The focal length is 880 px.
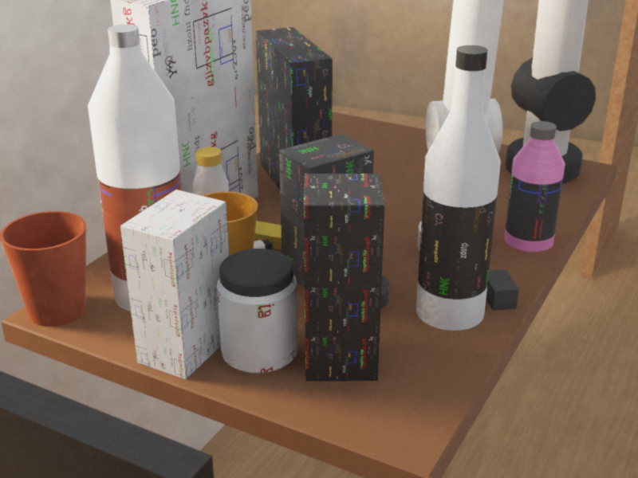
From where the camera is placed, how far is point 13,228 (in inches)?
37.59

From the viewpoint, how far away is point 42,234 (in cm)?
98.2

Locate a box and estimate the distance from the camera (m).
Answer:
(343,275), 0.817 m

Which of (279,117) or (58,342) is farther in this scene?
(279,117)

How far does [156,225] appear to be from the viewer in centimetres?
82.6

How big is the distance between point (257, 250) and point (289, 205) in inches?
5.01

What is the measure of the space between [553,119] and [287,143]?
376 mm

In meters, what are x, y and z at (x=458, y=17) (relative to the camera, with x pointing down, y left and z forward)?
(-0.237, -0.150, 0.938)

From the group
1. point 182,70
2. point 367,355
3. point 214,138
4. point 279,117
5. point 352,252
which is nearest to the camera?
point 352,252

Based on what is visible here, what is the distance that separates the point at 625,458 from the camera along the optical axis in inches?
75.39

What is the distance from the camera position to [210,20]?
1.053 meters

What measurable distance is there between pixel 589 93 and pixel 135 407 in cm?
100.3

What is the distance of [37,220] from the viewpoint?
0.975 metres

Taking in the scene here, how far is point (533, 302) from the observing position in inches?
39.55

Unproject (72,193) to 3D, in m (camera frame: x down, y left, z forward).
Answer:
(-0.071, 0.388, 1.380)

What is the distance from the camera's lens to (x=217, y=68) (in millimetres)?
1089

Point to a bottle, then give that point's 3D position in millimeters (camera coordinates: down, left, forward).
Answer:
[458, 205], at (-34, -141, 882)

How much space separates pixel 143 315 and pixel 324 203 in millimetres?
223

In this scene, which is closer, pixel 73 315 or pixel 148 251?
pixel 148 251
